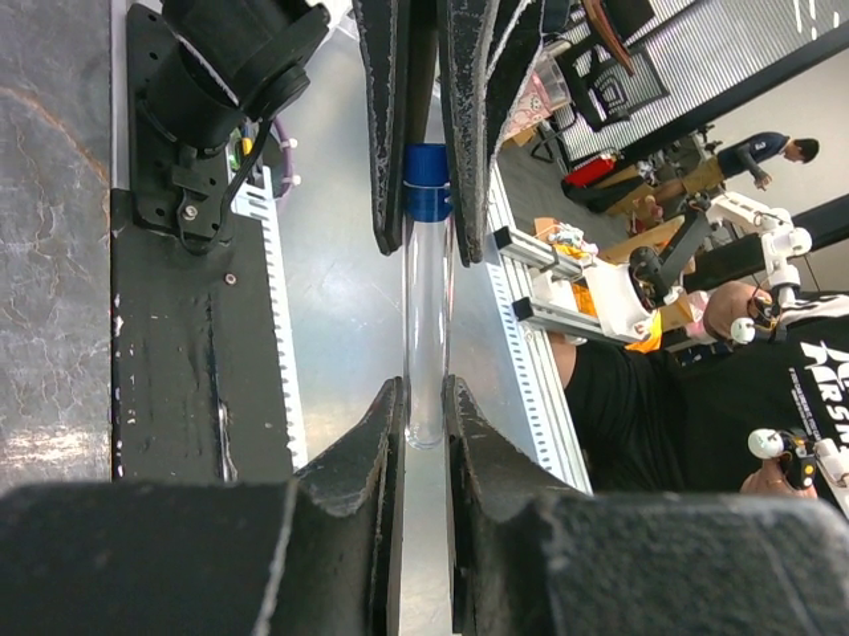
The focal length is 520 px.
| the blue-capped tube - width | 11 millimetres |
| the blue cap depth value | 113 millimetres |
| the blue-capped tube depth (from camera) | 118 millimetres |
